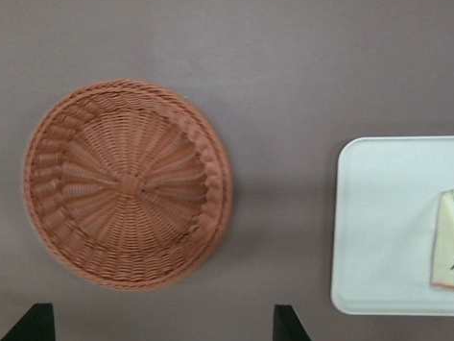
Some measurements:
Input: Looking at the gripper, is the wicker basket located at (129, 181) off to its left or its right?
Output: left
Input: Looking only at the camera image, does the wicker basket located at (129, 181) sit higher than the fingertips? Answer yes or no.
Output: yes
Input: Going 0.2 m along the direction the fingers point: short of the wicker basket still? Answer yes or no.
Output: yes
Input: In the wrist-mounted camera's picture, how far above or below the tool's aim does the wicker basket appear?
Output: 0.002 m up
